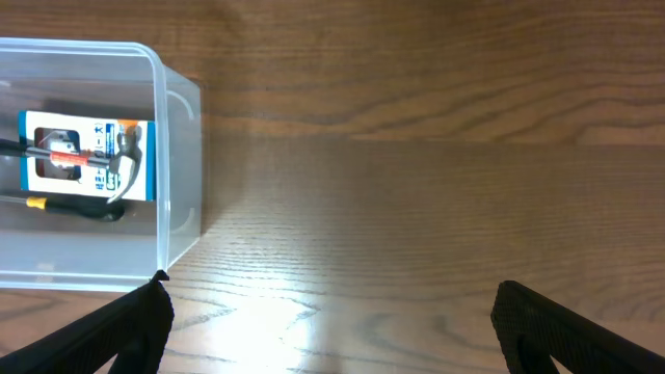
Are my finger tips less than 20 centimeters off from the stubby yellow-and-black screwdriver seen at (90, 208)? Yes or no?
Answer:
no
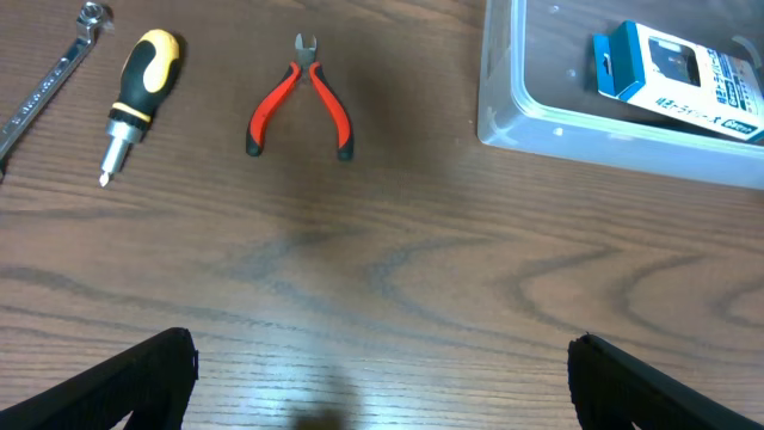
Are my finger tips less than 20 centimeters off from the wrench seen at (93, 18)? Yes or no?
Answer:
no
